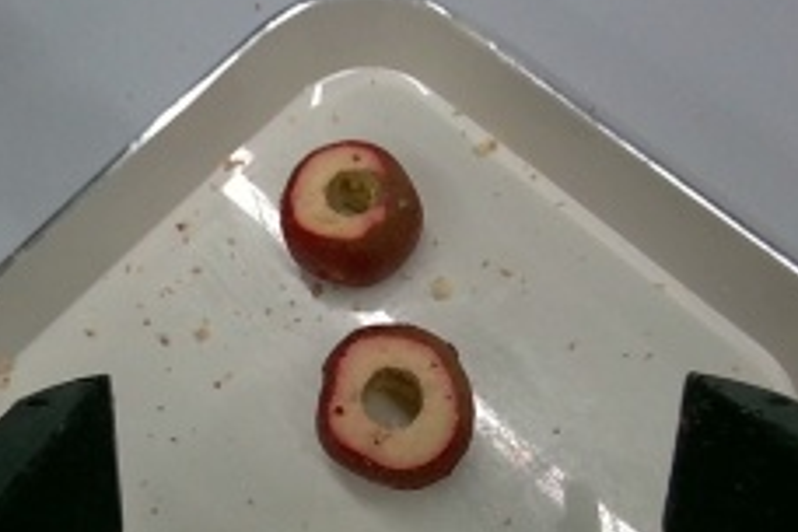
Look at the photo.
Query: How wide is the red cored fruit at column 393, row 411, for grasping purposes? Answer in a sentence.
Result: The breadth of the red cored fruit at column 393, row 411 is about 0.03 m.
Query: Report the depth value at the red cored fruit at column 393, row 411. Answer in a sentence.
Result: From the viewpoint of this photo, the red cored fruit at column 393, row 411 is 0.14 m away.
